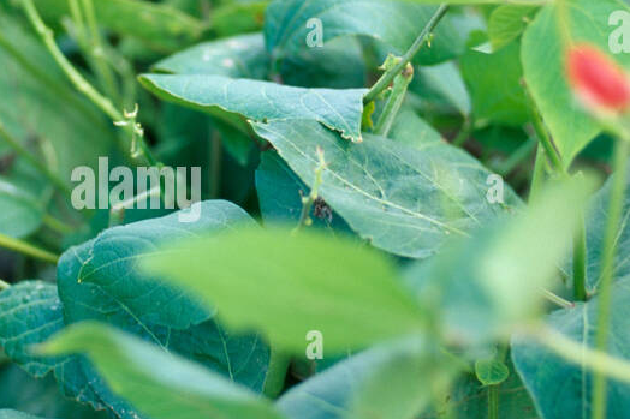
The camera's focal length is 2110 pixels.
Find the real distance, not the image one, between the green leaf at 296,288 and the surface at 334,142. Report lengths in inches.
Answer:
approx 8.1 inches
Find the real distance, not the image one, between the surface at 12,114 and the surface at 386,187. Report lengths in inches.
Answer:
approx 10.9 inches
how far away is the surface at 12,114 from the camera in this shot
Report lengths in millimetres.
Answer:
It's about 1043 millimetres away.
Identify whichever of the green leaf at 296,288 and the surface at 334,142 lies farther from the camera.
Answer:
It would be the surface at 334,142.
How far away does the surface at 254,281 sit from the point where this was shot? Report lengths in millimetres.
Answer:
It's roughly 623 millimetres from the lens.
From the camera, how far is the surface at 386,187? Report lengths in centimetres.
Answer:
Looks like 81.8 centimetres.
